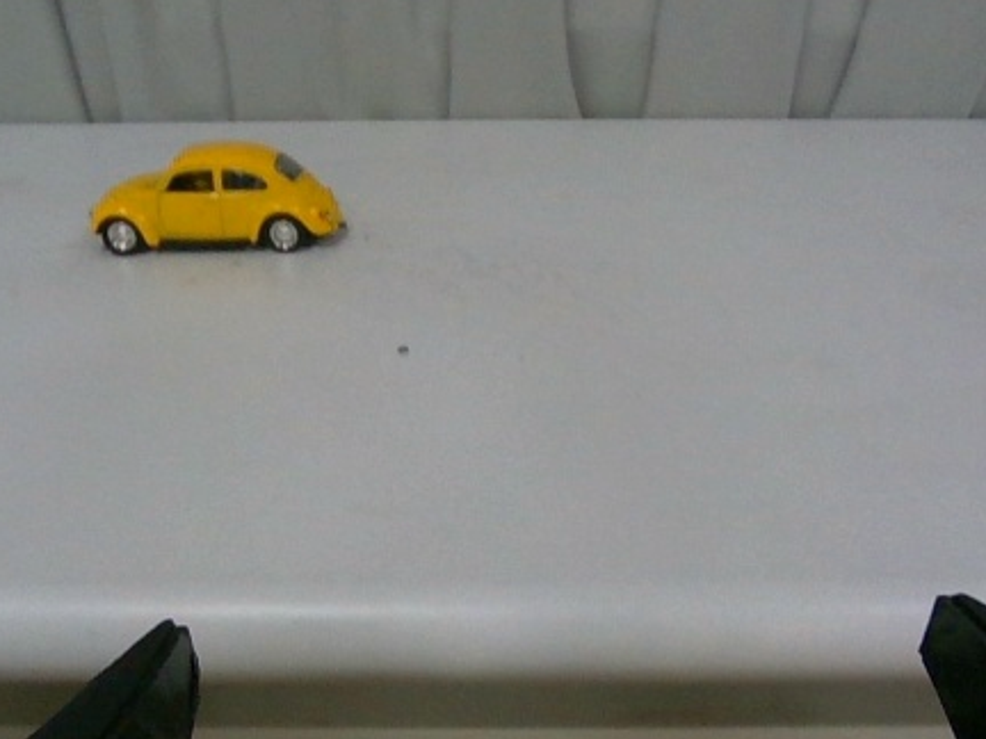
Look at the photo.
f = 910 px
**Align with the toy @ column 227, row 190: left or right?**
Going by the photo, left.

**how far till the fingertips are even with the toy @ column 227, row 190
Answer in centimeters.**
Roughly 37.8 centimeters.

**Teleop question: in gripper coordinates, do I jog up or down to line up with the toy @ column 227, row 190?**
Go down.

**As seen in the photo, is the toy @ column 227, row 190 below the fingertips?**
No.

